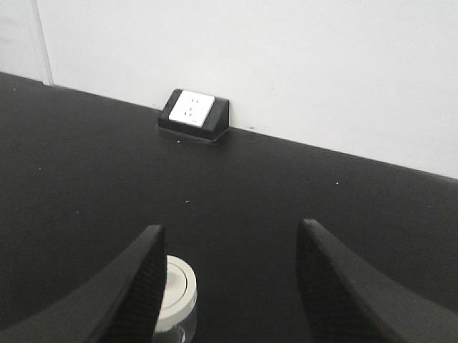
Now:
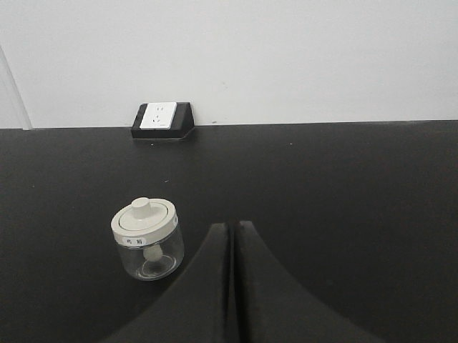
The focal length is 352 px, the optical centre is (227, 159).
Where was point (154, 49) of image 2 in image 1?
[203, 32]
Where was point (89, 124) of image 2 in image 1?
[113, 95]
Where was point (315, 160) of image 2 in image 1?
[364, 216]
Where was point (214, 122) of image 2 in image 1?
[251, 128]
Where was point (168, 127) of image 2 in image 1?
[200, 125]
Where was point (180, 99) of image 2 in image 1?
[219, 94]
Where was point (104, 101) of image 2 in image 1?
[135, 75]
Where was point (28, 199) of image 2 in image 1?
[31, 186]
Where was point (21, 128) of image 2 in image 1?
[41, 82]
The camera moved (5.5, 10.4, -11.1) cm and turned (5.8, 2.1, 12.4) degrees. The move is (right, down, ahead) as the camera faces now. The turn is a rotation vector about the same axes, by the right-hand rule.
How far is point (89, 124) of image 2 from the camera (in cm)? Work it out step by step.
Match in image 1: (113, 95)
Lens distortion: small
Without the rotation = (113, 95) rotated by (-5.8, -2.1, -12.4) degrees = (92, 158)
Disparity in y = 158 - 124 = 34 px
Pixels from centre = 158 - 159 = -1 px
Depth = (focal length * move down - pixels from centre * move ahead) / disparity = (352 * 10.4 - (-1) * (-11.1)) / 34 = (3660.8 - 11.1) / 34 = 3649.7 / 34 = 107.3 cm
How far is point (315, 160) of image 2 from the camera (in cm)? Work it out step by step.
Match in image 1: (364, 216)
Lens distortion: small
Without the rotation = (364, 216) rotated by (-5.8, -2.1, -12.4) degrees = (365, 222)
Disparity in y = 222 - 160 = 62 px
Pixels from centre = 222 - 159 = 63 px
Depth = (focal length * move down - pixels from centre * move ahead) / disparity = (352 * 10.4 - 63 * (-11.1)) / 62 = (3660.8 - (-699.3)) / 62 = 4360.1 / 62 = 70.3 cm
